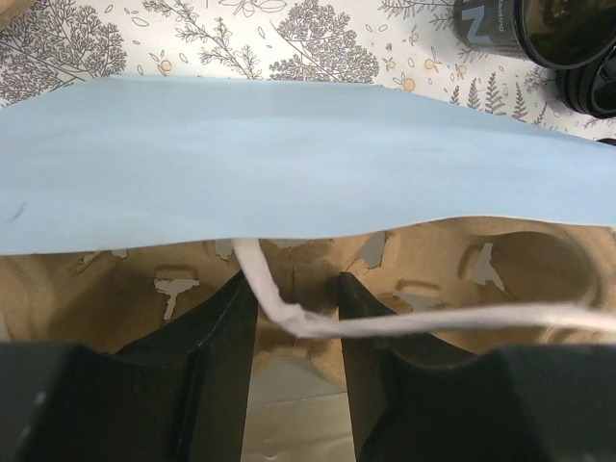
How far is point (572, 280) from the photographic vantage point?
141mm

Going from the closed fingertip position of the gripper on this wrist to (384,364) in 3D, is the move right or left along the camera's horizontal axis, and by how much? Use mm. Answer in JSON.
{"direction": "right", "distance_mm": 17}

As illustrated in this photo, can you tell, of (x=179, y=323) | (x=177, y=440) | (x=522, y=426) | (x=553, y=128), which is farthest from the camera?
(x=553, y=128)

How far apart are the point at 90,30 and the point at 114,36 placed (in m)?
0.01

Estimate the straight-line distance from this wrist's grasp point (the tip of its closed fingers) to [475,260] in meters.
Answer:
0.08

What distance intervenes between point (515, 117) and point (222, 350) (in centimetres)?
39.1

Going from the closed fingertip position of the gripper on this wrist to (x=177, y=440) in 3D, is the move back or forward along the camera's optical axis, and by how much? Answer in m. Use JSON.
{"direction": "back", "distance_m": 0.086}

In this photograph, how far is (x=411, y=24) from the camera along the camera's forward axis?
311mm

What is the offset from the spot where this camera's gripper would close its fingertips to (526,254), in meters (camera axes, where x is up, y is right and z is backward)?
(0.010, 0.094, -0.004)

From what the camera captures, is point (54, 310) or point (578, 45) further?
point (578, 45)

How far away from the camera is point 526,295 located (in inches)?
6.23

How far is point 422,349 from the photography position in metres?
0.07

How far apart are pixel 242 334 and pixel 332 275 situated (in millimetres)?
47

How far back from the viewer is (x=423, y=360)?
0.218 feet

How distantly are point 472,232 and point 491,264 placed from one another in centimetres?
2.0

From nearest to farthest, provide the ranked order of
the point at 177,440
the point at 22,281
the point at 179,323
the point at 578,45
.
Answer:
the point at 177,440 < the point at 179,323 < the point at 22,281 < the point at 578,45

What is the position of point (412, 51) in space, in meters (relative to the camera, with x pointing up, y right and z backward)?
(0.156, 0.096, -0.320)

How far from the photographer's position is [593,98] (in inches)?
13.20

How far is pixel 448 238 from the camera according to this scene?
164mm

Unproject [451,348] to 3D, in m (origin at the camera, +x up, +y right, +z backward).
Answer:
(-0.023, 0.030, -0.075)

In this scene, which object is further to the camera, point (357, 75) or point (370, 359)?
point (357, 75)

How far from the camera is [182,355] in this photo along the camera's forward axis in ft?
0.22

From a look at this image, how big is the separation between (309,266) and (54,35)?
260 millimetres

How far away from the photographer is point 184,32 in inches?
10.93

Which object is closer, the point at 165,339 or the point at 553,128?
the point at 165,339

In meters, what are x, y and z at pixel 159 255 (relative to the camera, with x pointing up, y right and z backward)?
(-0.009, -0.064, -0.169)

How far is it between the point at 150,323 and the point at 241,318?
3.38 inches
